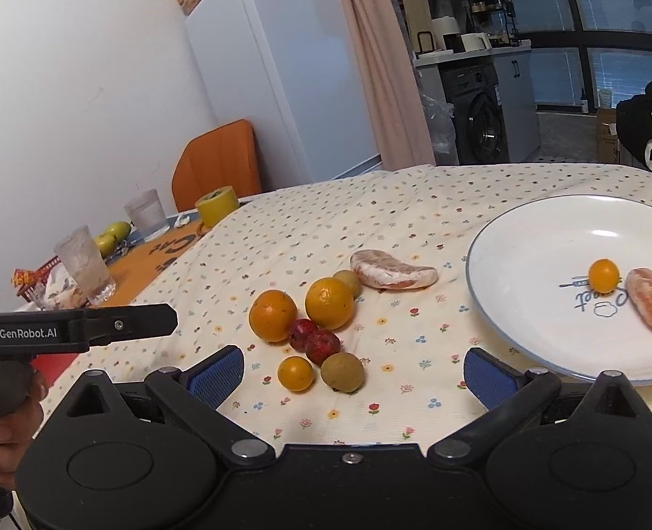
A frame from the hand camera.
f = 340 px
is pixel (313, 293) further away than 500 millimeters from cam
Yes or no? No.
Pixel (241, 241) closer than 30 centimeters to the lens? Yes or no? No.
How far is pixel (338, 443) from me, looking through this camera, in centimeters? About 18.2 centimeters.
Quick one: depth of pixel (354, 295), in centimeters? About 28.8 centimeters.
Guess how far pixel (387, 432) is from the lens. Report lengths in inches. About 7.0 inches.
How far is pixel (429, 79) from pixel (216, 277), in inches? About 55.7 inches.
